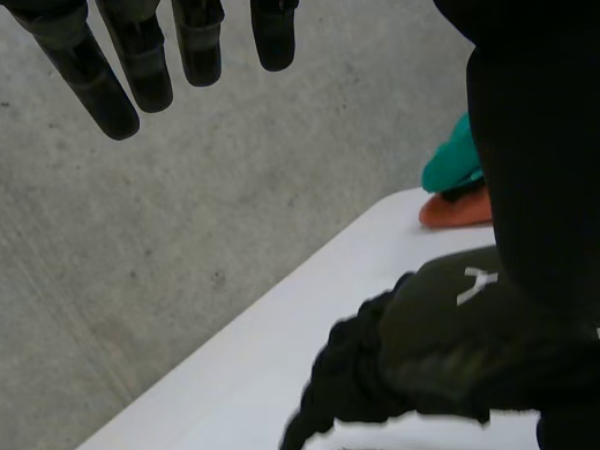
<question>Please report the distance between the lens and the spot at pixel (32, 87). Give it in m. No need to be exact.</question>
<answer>0.58 m.</answer>
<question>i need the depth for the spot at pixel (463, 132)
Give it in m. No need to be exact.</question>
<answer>0.58 m.</answer>
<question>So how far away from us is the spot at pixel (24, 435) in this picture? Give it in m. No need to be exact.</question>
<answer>0.55 m.</answer>
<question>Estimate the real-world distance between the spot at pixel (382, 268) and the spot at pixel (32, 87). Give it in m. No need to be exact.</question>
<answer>0.52 m.</answer>
